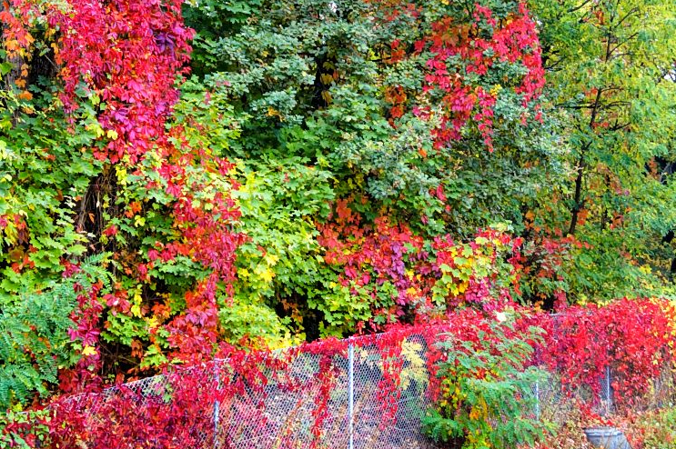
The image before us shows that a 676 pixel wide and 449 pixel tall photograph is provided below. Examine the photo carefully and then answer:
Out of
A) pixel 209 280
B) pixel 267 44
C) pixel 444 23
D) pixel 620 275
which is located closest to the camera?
pixel 209 280

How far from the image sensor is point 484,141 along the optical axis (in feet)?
35.3

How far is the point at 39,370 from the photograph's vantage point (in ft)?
17.3

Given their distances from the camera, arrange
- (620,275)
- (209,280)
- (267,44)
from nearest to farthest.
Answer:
(209,280)
(267,44)
(620,275)

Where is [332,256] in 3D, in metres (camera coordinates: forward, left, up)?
(9.10, 0.08, -0.46)

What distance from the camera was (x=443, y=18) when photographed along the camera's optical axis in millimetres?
11233

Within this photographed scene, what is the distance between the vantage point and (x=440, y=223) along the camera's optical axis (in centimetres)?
1026

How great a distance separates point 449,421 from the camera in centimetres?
753

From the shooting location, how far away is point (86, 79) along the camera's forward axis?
6.70 metres

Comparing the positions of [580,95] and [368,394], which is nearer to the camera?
[368,394]

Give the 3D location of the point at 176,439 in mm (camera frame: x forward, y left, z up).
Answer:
(5388, 1352, -1806)

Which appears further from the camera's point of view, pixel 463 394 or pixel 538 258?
pixel 538 258

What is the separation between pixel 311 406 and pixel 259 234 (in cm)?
221

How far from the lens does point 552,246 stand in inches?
507

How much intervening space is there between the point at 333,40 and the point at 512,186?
401 centimetres

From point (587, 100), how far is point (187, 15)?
369 inches

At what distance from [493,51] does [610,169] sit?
5877 mm

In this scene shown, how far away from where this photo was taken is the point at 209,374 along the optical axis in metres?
5.76

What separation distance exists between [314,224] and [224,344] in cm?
274

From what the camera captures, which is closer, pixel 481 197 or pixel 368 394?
pixel 368 394

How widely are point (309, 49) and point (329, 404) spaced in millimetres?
5588

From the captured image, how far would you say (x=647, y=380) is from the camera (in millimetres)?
11332

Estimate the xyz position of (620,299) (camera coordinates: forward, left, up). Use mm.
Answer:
(13178, -5777, -1533)
